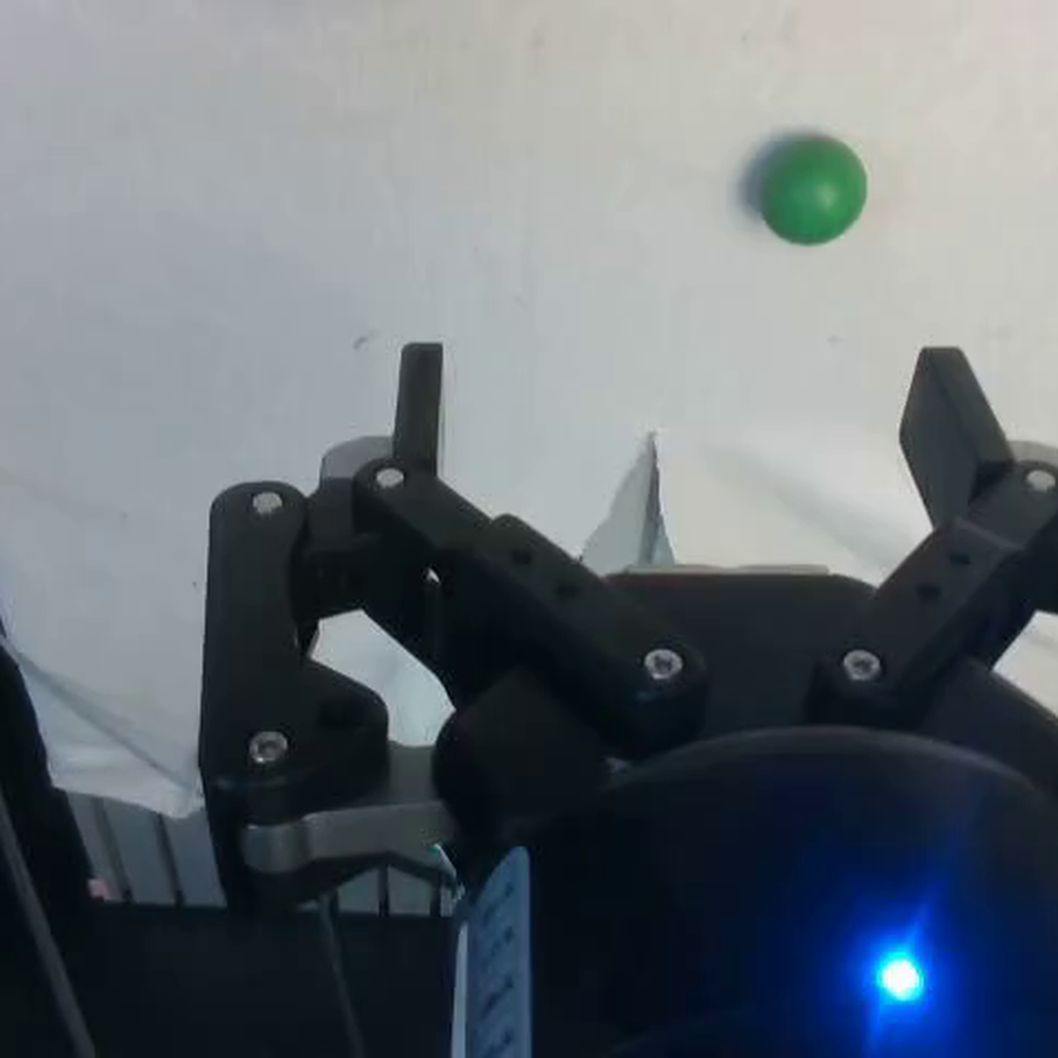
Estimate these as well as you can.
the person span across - Not in this picture
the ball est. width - 0.042 m
